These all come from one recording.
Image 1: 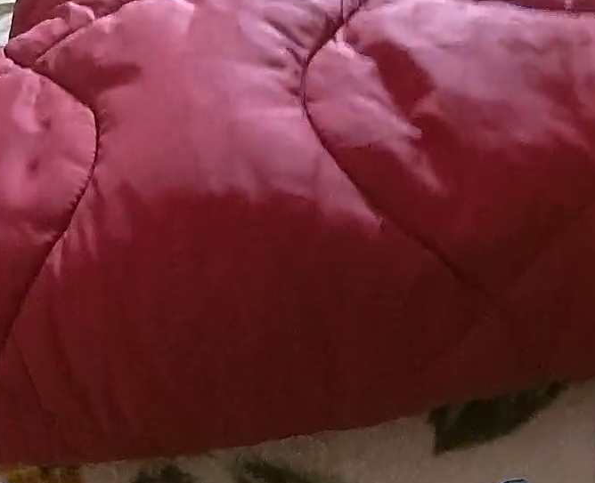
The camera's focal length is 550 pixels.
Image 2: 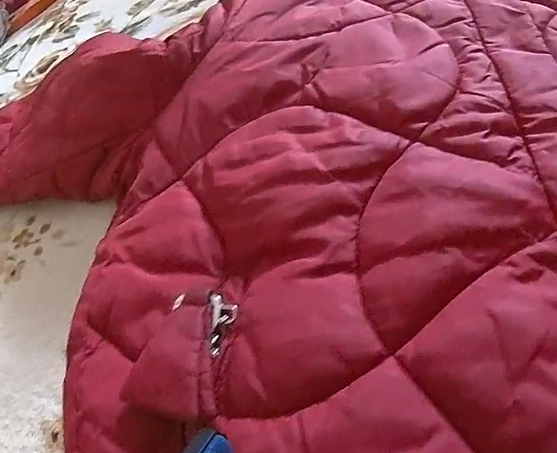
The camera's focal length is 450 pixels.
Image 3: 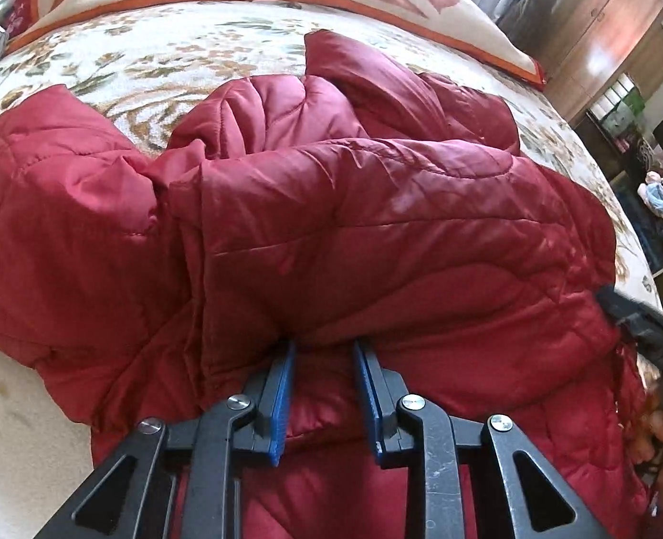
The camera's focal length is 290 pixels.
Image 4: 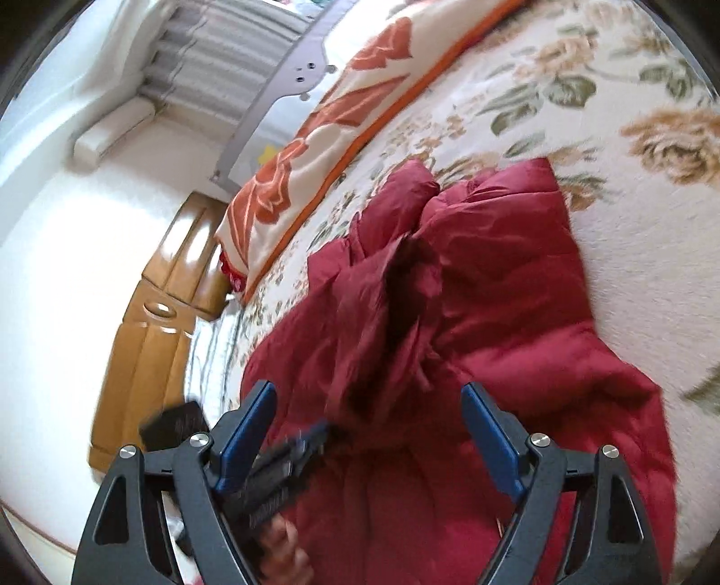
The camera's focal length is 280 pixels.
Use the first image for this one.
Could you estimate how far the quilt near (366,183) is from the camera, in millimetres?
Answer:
about 144 millimetres
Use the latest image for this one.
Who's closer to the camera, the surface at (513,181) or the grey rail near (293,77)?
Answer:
the surface at (513,181)
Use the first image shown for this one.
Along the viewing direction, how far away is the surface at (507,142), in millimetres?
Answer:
about 147 millimetres
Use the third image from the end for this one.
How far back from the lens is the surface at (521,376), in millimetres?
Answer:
about 147 millimetres
